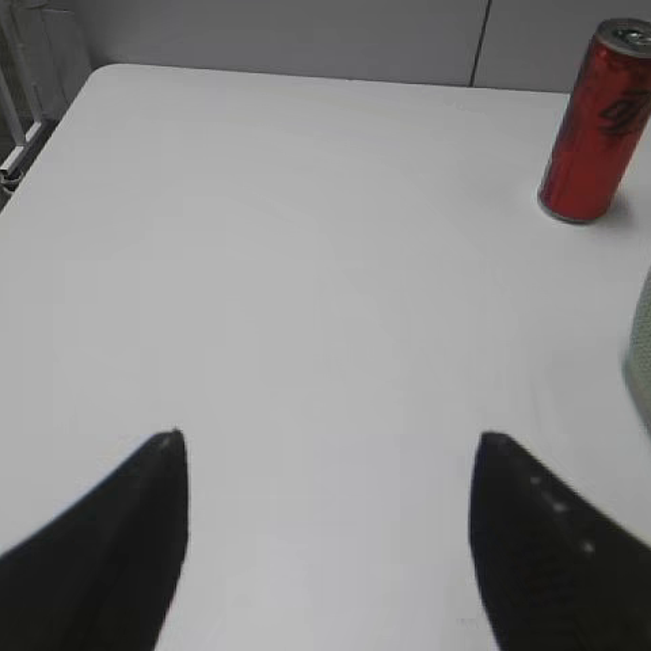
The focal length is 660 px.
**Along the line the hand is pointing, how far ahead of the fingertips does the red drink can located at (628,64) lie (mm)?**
~364 millimeters

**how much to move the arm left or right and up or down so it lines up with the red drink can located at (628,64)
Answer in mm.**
Right 198 millimeters, then up 67 millimeters

